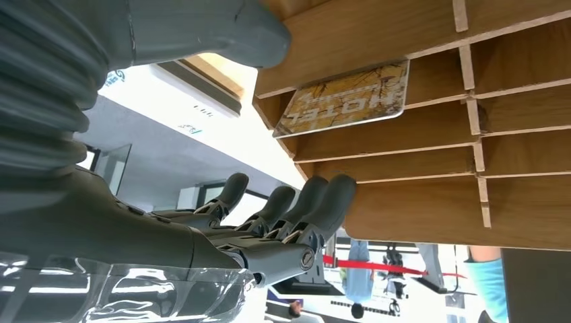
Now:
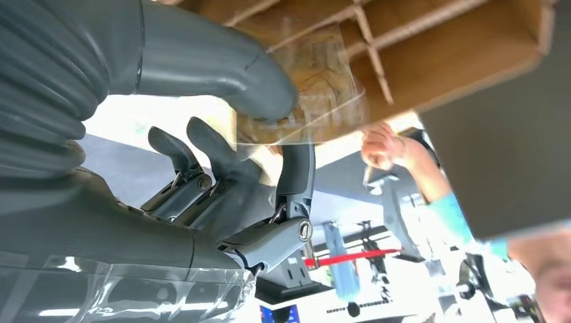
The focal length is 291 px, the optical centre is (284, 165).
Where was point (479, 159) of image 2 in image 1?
[558, 306]
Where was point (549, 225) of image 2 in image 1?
out of view
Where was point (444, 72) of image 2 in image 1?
[553, 211]
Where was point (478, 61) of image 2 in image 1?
out of view
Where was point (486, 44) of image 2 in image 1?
out of view
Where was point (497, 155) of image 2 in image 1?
out of view
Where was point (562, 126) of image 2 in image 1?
out of view
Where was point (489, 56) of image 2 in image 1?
out of view
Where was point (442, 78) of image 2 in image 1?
[547, 218]
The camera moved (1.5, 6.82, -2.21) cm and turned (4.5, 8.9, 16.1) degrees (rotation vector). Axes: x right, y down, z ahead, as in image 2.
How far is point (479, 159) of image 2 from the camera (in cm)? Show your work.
Match in image 1: (558, 306)
Lens distortion: small
Corrected for the turn = (558, 306) rotated by (-4.5, -8.9, -16.1) degrees = (517, 246)
Parallax in y = 246 - 159 = 87 px
Pixels from centre = 246 - 165 = 81 px
Depth = (focal length * move down - pixels from centre * move ahead) / parallax = (291 * 6.82 - 81 * (-2.21)) / 87 = (1984.62 - (-179.01)) / 87 = 2163.63 / 87 = 24.9 cm
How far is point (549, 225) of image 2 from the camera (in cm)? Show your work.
Match in image 1: out of view, so can't triangulate
Depth by eye: about 20.0 cm
